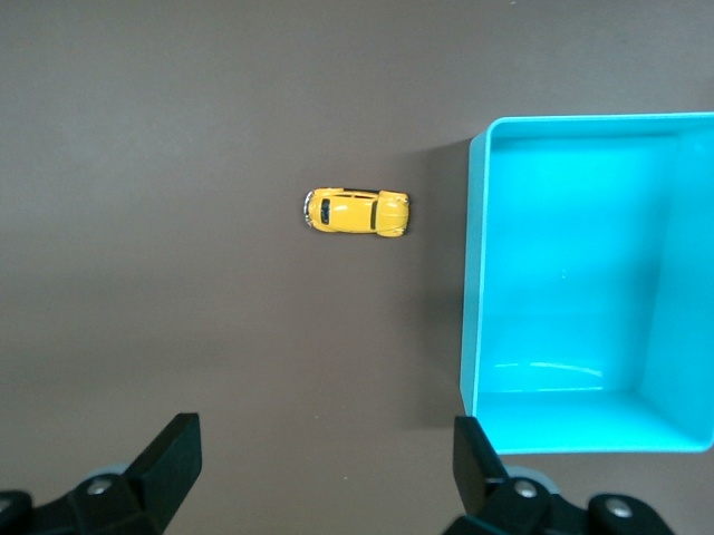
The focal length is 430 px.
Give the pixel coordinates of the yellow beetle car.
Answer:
[358, 212]

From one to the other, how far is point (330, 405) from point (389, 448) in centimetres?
9.6

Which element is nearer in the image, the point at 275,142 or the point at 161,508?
the point at 161,508

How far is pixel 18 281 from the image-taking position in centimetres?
49.5

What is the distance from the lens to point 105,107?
0.449 m

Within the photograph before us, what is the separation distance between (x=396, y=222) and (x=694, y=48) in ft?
1.132

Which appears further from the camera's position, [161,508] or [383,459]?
[383,459]

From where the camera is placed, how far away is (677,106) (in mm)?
444

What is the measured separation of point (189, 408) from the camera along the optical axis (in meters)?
0.531

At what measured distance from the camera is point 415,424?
533 millimetres

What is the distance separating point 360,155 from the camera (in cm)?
46.0

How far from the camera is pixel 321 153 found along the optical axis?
460 millimetres

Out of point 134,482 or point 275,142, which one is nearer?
point 134,482

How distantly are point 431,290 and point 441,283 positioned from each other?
0.045ft

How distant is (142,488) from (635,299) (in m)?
0.532

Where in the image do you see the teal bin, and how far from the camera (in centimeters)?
(473, 279), 42.7 centimeters

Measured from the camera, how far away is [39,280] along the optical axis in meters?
0.494

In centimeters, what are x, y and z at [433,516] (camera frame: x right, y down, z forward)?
(9.7, 32.7, 56.6)

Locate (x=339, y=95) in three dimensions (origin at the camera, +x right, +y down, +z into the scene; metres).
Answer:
(-0.021, -0.180, 0.445)
